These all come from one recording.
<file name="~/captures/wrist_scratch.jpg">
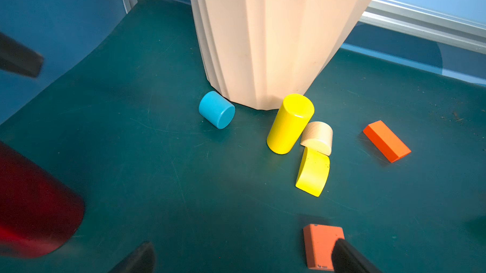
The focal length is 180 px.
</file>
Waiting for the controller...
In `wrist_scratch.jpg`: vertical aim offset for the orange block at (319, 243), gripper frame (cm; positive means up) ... -4
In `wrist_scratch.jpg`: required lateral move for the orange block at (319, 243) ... right
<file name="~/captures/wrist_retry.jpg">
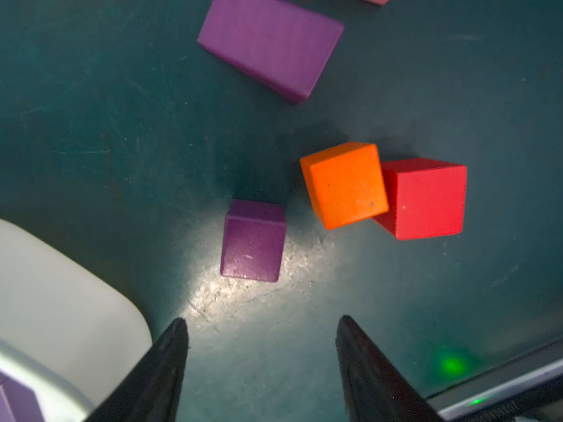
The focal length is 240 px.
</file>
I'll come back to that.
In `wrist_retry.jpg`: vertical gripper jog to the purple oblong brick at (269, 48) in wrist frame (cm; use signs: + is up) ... 10
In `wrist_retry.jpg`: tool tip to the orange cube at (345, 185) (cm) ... 7
